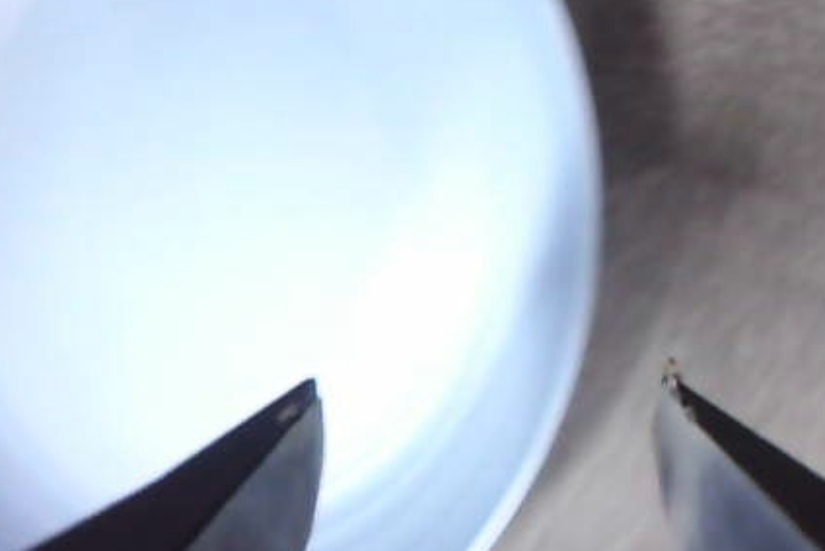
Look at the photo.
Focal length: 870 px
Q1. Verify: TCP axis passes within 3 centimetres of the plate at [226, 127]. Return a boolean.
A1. false

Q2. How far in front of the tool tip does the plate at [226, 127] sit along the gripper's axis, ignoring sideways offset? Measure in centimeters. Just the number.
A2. 7.8

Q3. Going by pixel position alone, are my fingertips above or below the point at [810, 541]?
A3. above

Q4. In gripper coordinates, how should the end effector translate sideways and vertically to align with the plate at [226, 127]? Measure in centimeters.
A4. 5.9 left, then 2.3 up

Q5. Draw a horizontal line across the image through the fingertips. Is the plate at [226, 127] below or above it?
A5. above

